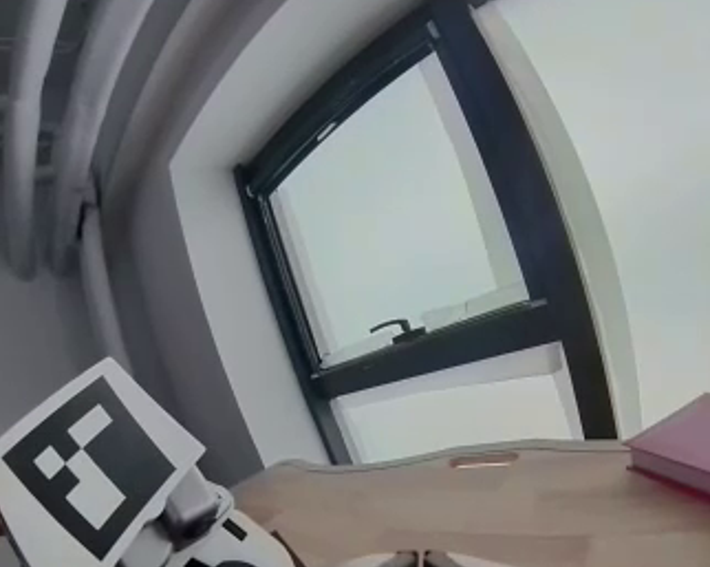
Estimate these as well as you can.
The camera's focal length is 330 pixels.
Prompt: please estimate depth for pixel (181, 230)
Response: About 44.6 in.

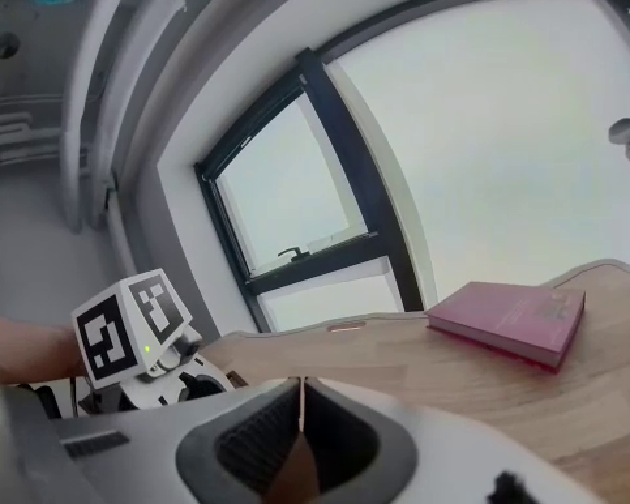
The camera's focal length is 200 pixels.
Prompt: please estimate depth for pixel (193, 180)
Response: About 44.6 in.

